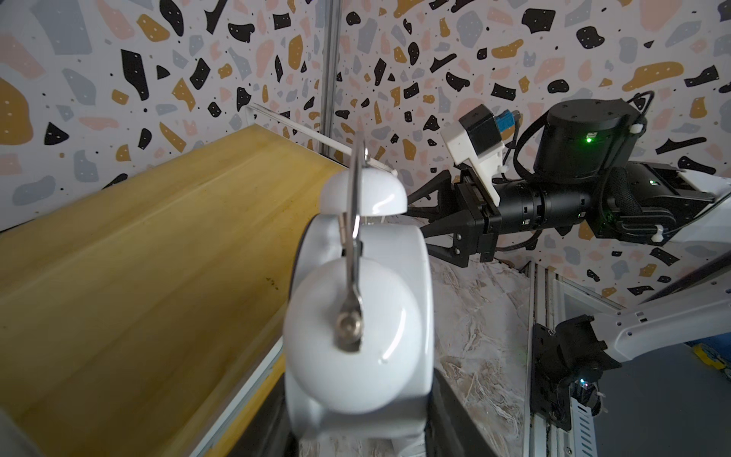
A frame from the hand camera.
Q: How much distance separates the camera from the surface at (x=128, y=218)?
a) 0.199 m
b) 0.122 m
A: a
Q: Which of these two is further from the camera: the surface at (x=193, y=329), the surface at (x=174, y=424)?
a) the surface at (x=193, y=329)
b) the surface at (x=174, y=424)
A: a
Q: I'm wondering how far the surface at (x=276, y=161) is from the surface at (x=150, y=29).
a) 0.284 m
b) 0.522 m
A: a
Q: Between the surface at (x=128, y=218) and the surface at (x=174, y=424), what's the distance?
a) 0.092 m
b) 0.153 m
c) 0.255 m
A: b
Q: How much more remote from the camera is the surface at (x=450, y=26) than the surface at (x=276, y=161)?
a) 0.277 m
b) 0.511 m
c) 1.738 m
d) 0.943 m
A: a
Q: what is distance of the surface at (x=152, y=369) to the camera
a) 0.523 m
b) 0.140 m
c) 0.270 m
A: b
